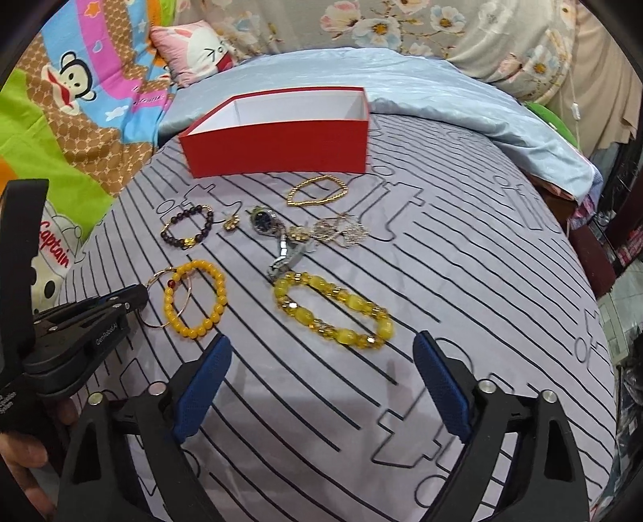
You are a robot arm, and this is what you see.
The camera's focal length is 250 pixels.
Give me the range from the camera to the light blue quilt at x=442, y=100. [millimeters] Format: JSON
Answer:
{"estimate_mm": 402}
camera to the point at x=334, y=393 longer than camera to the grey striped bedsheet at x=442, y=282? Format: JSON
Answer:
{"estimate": false}
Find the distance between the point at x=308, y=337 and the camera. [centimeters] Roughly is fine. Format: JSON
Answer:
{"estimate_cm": 16}
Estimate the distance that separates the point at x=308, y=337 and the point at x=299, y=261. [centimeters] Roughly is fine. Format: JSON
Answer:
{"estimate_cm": 7}
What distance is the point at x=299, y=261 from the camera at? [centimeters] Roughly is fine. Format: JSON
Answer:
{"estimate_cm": 20}
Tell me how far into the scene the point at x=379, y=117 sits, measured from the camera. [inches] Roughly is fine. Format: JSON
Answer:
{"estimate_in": 15}
